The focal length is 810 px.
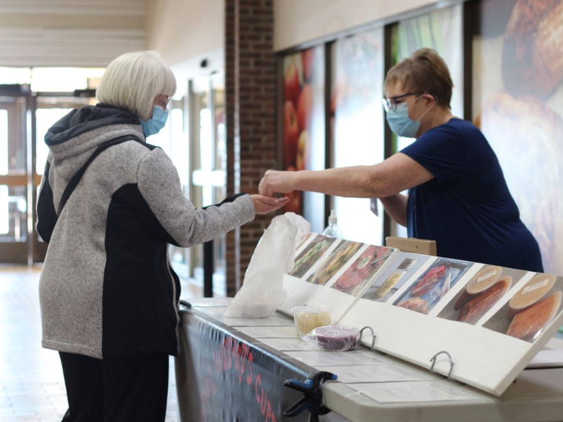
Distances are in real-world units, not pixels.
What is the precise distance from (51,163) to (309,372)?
3.92 ft

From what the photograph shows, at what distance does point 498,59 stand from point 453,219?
301 centimetres

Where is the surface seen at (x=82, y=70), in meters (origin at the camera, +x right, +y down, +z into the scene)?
(-3.29, -2.33, 13.49)

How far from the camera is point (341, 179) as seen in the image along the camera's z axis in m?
2.80

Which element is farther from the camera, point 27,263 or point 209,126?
point 27,263

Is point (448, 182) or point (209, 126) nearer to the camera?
point (448, 182)

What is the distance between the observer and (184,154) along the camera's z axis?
11912 millimetres

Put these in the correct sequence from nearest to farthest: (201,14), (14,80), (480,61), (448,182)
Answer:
(448,182)
(480,61)
(201,14)
(14,80)

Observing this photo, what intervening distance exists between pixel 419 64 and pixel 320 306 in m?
0.96

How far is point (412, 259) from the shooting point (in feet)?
7.99

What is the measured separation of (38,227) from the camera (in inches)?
107

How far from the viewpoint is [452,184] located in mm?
2749

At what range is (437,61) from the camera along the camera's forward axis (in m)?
2.88

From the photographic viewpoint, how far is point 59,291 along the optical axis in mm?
2459

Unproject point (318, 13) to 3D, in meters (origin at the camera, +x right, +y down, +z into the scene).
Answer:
(0.36, -1.90, 7.78)

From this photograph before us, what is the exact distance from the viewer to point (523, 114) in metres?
5.17

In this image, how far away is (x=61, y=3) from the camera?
13.3 meters

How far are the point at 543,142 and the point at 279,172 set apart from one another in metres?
2.66

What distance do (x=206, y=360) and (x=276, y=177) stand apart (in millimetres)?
680

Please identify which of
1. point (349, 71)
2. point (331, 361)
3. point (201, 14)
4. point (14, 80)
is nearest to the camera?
point (331, 361)

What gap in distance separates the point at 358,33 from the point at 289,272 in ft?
15.1

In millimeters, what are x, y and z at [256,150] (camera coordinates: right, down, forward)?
(-281, -666, 8959)

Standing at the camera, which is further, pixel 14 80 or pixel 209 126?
pixel 14 80
